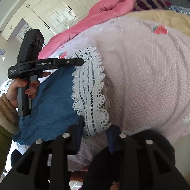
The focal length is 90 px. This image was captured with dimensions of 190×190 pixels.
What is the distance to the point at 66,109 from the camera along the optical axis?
161 millimetres

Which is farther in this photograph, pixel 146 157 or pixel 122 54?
pixel 122 54

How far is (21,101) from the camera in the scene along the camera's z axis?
150mm

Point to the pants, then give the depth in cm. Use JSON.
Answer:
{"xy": [51, 105], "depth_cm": 19.0}

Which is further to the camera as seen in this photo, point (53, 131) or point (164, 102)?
point (53, 131)

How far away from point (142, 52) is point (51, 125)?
0.231 metres

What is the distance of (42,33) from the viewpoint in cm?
190.8

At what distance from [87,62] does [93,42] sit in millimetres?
184

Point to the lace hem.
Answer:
(89, 87)

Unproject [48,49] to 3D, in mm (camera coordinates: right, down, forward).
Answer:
(-443, -434, 697)

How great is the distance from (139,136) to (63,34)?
864 millimetres

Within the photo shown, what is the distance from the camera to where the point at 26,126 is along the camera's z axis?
218mm

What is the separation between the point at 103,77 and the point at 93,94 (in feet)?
0.103

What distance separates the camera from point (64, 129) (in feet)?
0.467

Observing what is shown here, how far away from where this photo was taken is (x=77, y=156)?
0.490 feet

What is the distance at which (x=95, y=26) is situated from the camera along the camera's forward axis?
50.5cm

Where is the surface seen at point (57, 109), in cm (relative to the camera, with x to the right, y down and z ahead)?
(-7.8, 3.0, 17.4)

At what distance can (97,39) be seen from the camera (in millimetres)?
294

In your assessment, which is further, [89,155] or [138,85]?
[89,155]
